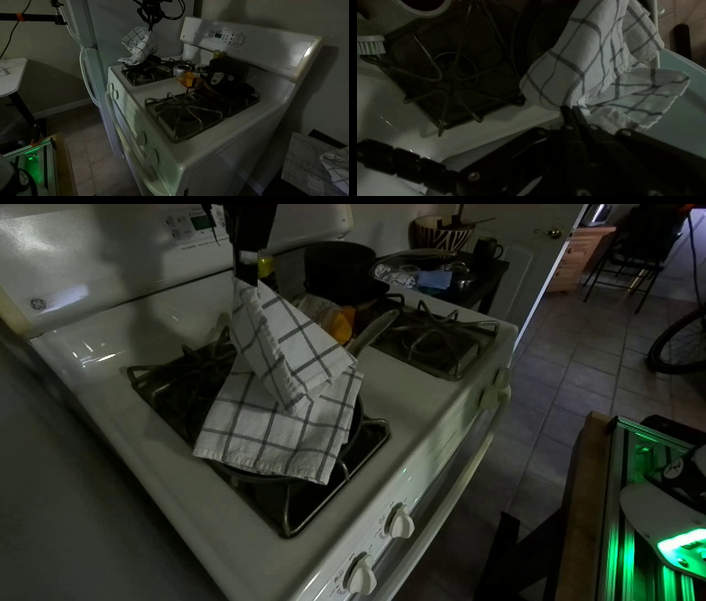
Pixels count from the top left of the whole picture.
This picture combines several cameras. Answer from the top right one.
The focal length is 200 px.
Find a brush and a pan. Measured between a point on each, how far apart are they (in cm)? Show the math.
Brush: at (370, 44), depth ≈ 31.3 cm
Pan: at (545, 32), depth ≈ 30.4 cm
Offset in the image plane ≈ 27.3 cm
Depth offset = 31.3 − 30.4 = 0.9 cm
Distance = √(offset in the image plane² + depth offset²) = √(27.3² + 0.9²) = 27.3 cm
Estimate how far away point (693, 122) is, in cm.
36.9
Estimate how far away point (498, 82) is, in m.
0.410
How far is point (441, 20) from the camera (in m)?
0.336
